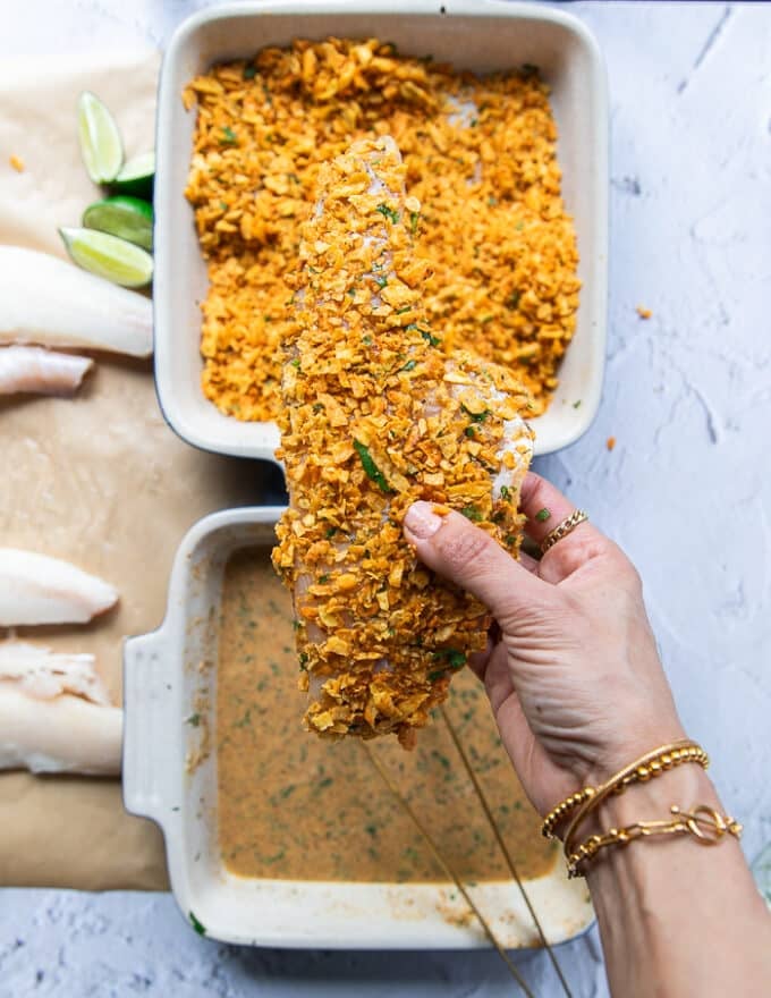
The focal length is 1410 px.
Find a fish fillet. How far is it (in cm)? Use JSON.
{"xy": [382, 463], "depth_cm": 52.8}
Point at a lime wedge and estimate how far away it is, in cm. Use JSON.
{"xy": [109, 256], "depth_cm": 68.0}
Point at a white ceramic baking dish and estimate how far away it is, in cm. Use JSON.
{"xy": [192, 796], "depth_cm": 64.0}
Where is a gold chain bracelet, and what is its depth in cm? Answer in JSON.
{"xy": [644, 829], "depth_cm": 50.8}
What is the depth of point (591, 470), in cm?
70.5
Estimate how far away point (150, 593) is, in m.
0.693
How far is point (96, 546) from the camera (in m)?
0.696
